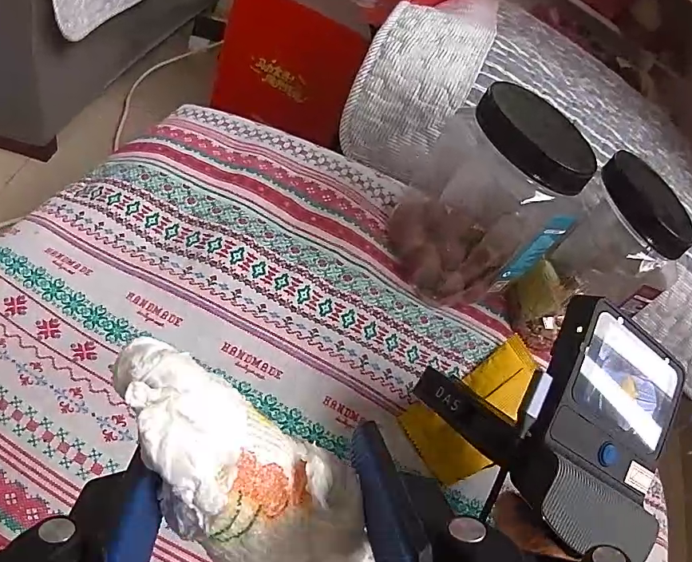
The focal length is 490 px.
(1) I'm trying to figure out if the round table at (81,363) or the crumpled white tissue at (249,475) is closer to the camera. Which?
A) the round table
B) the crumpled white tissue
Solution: B
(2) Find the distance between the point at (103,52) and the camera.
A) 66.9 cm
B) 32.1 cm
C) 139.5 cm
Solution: A
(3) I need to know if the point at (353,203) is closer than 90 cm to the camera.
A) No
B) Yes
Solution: B
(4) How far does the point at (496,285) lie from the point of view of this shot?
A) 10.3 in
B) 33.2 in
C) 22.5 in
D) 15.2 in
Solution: D
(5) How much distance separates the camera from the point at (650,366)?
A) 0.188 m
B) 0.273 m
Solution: A
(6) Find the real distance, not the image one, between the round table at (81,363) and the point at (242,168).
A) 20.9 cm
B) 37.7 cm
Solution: A
